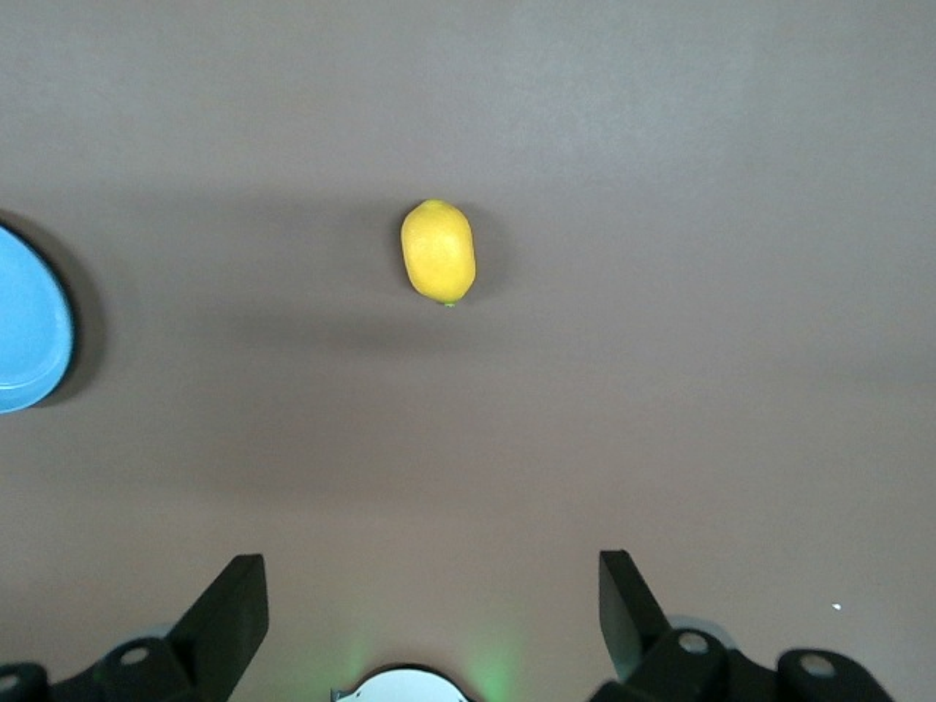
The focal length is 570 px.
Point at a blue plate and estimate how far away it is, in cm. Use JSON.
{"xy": [37, 329], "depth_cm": 53.6}
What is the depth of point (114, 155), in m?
0.487
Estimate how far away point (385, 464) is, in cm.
58.2
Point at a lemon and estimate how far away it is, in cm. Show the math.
Pixel: (436, 230)
Edges: (432, 199), (444, 303)
Apparent size = sqrt((444 - 432)^2 + (303 - 199)^2) = 105 px
Actual size ≈ 8.6 cm
Distance = focal length * actual size / apparent size = 570 * 8.6 / 105 = 46.7 cm
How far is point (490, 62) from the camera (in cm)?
45.3
